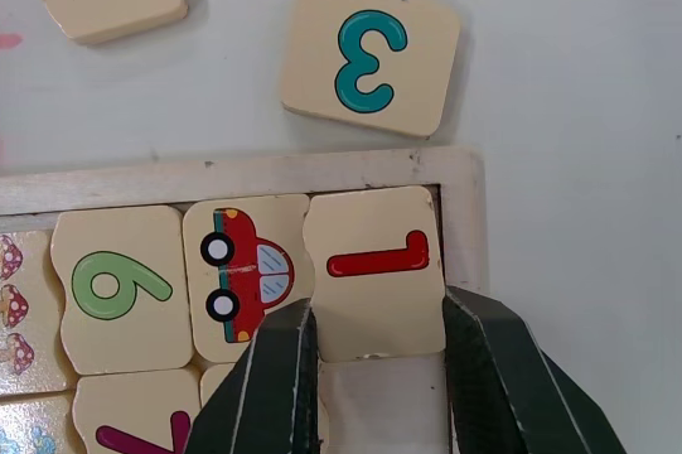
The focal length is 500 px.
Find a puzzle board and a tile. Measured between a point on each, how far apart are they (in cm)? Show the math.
Puzzle board: pixel (356, 394), depth ~ 10.9 cm
Tile: pixel (117, 259), depth ~ 10.4 cm
Offset across the image ~ 5.8 cm
Depth offset = 10.9 - 10.4 = 0.5 cm
Straight-line distance = sqrt(offset across the image**2 + depth offset**2) = sqrt(5.8**2 + 0.5**2) = 5.8 cm
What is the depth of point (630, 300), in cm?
11.2
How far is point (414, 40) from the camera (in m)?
0.101
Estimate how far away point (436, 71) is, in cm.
10.2
